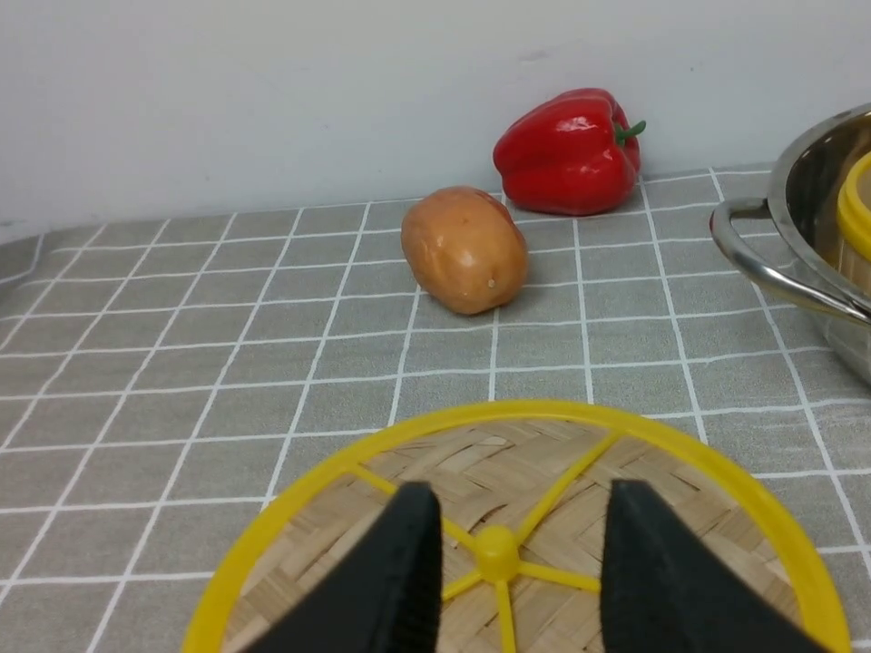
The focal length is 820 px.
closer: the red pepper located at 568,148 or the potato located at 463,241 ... potato
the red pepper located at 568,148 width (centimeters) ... 9.0
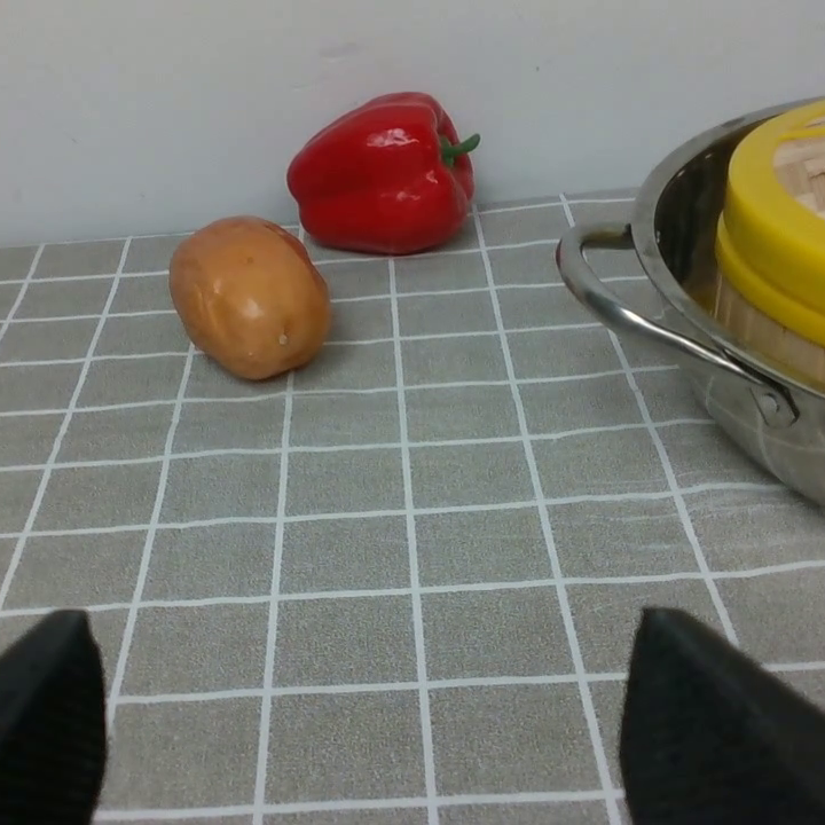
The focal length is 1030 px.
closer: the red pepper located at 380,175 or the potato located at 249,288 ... potato
